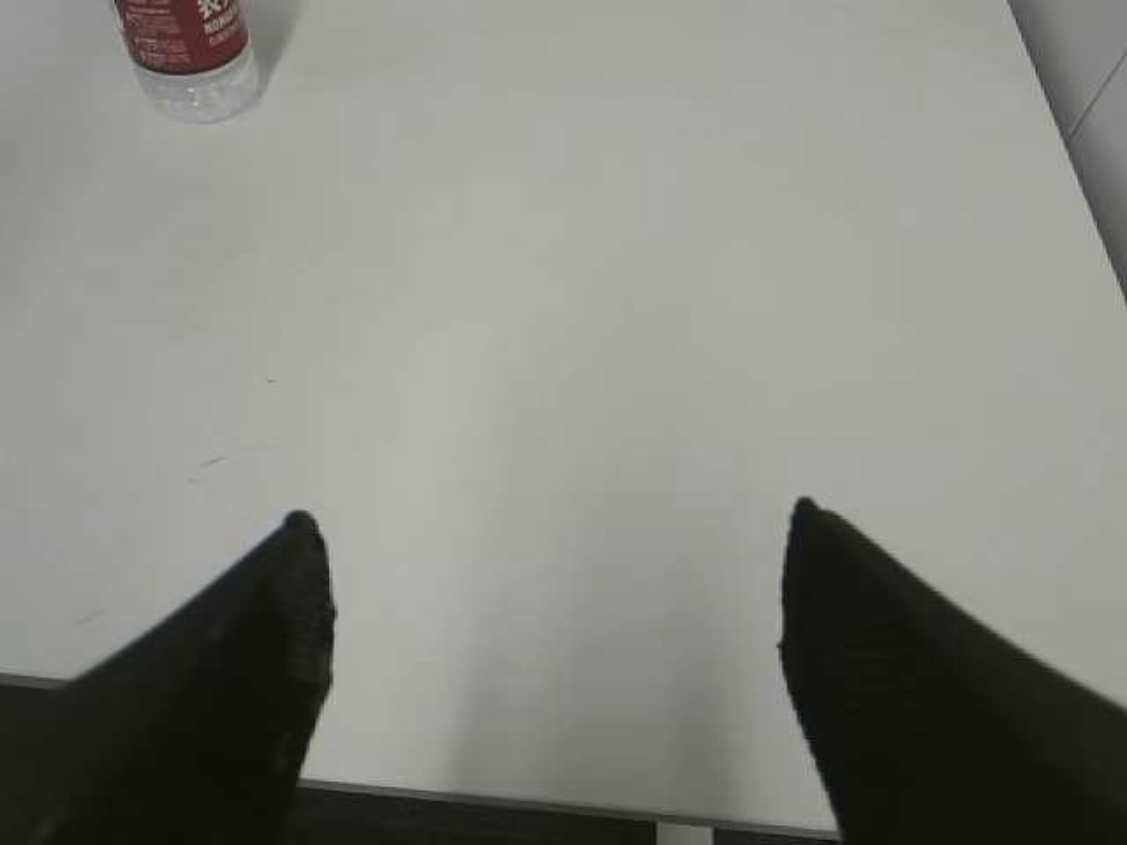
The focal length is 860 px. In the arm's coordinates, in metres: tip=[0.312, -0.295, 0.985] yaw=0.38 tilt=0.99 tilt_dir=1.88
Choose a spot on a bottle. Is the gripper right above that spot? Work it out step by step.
Bottle: at (189, 44)
Going straight down, the gripper lands at: (488, 804)
Gap right in the picture ≈ -0.166 m
Gap up in the picture ≈ 0.354 m
Picture right, in the arm's axes = (cos(yaw), sin(yaw)) = (cos(0.38), sin(0.38)) = (0.929, 0.371)
Picture up, in the arm's axes = (-sin(yaw), cos(yaw)) = (-0.371, 0.929)
Move = gap right × picture right + gap up × picture up = -0.166 × (0.929, 0.371) + 0.354 × (-0.371, 0.929) = (-0.286, 0.267) m
Goal = tip + move = (0.312, -0.295) + (-0.286, 0.267) = (0.026, -0.028) m
Distance to move = √((-0.286)² + 0.267²) = 0.391 m
Lined up (within 0.02 m)? 0.391 ≥ 0.02, so no
